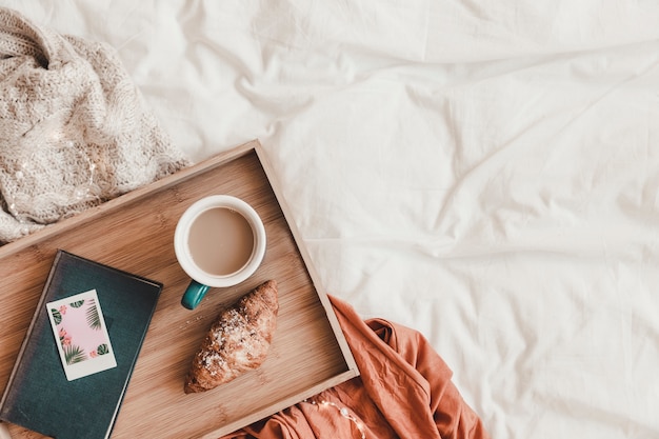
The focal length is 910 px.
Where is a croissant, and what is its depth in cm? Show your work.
Position in the image: (236, 340)
Opposite edges: (190, 393), (276, 281)
Size in pixels = √((276 - 190)² + (393 - 281)²) = 141 px
Real size ≈ 14.3 cm
Distance = focal length · real size / size in pixels = 910 · 14.3 / 141 = 92.3 cm
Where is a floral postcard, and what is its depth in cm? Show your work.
Position in the image: (81, 335)
Opposite edges: (71, 296), (91, 374)
Size in pixels = √((91 - 71)² + (374 - 296)²) = 81 px
Real size ≈ 8.2 cm
Distance = focal length · real size / size in pixels = 910 · 8.2 / 81 = 92.1 cm
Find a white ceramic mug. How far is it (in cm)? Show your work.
Position in the image: (218, 244)
Opposite edges: (186, 307), (240, 199)
Size in pixels = √((240 - 186)² + (307 - 199)²) = 121 px
Real size ≈ 12.3 cm
Distance = focal length · real size / size in pixels = 910 · 12.3 / 121 = 92.5 cm
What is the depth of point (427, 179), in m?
1.036
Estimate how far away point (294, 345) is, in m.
0.955
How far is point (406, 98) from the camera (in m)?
1.046
